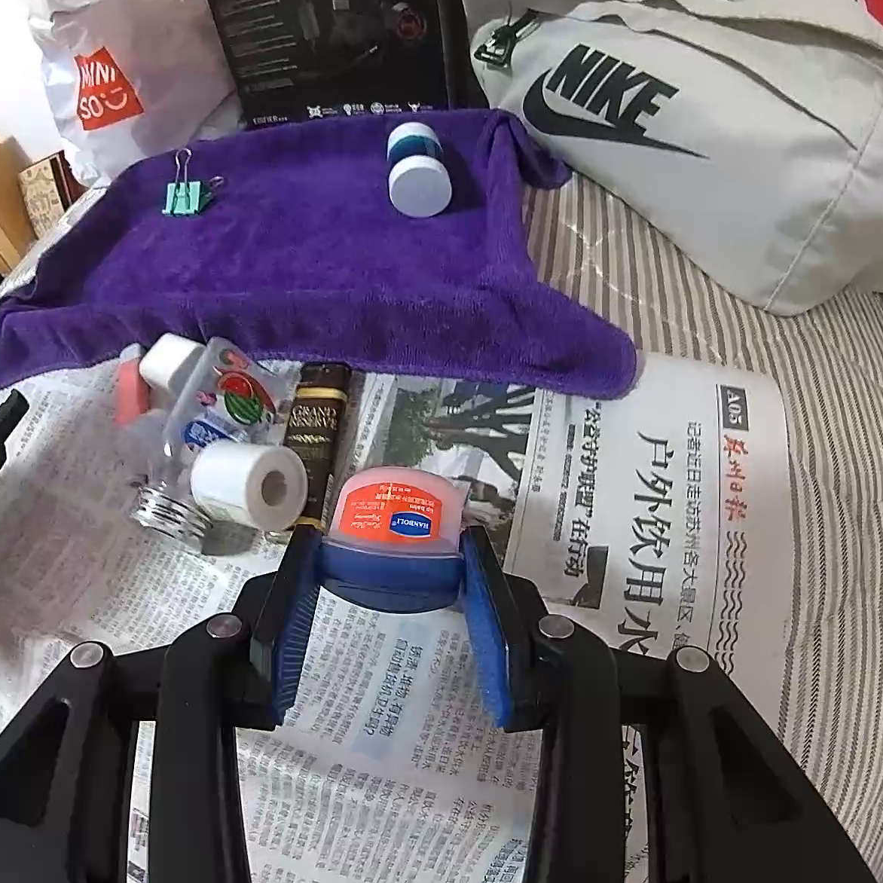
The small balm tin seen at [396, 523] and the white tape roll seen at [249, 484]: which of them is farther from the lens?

white tape roll

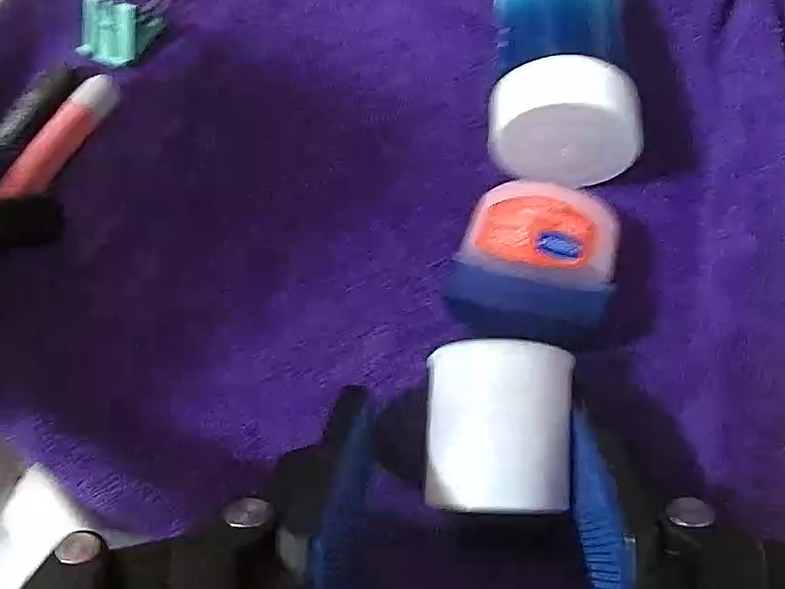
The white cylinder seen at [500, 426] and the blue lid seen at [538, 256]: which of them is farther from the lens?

blue lid

